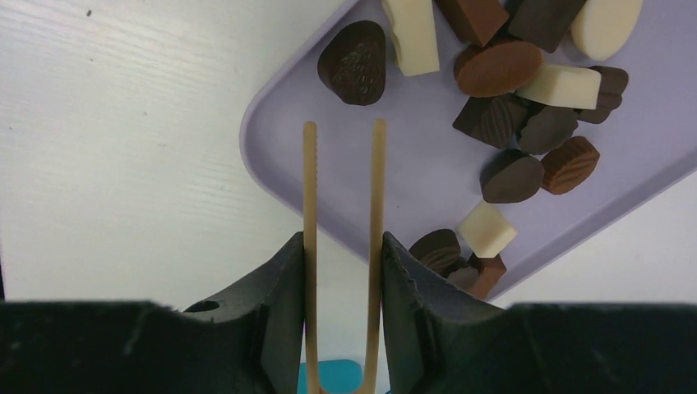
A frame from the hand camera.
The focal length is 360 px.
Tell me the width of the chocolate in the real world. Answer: around 1.1 inches
